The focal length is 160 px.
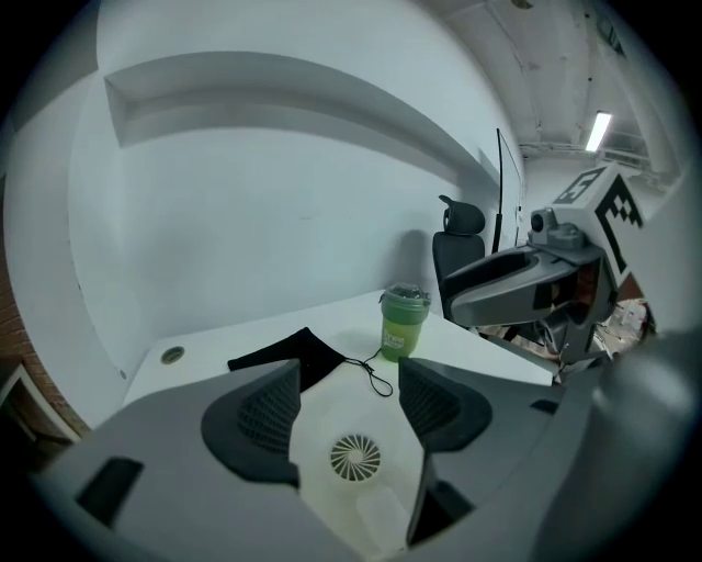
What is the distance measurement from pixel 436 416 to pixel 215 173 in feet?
1.968

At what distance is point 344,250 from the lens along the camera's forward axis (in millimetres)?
615

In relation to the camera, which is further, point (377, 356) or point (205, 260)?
point (205, 260)

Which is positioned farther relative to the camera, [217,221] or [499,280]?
[217,221]

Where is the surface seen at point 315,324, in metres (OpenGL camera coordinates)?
(-0.097, -0.124, -0.440)

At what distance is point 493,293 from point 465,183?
1.381 m

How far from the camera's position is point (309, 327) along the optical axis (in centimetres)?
42.3

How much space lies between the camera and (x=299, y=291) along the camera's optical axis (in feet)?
1.835

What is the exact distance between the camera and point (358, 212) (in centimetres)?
60.2

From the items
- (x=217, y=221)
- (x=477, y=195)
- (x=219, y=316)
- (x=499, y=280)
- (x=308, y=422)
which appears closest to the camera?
(x=499, y=280)

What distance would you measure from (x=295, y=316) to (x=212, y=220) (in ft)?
1.201

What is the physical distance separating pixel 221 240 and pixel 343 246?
1.322 ft

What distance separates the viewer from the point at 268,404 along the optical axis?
58 mm

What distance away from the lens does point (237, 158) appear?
34.8cm

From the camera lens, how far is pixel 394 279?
807 millimetres

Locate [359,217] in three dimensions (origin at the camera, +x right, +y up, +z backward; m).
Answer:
(0.033, 0.235, -0.611)

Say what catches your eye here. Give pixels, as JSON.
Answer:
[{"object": "fan", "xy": [355, 458]}]

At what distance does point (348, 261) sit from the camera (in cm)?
63.6
